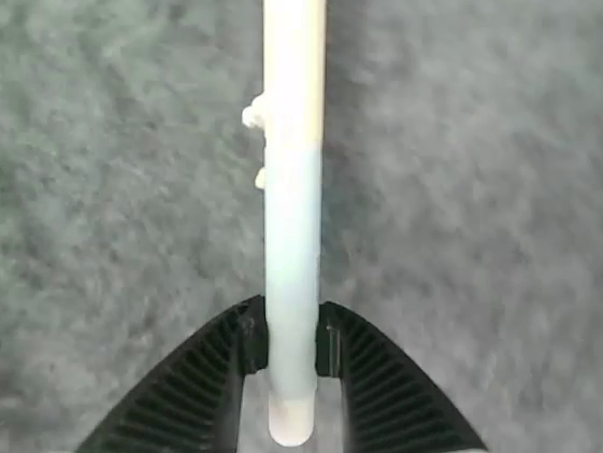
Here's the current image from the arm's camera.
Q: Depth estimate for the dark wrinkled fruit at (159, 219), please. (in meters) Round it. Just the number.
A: No dark wrinkled fruit visible
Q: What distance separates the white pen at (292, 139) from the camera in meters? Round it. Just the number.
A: 0.10
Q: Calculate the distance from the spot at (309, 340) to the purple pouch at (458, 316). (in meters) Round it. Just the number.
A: Not in view
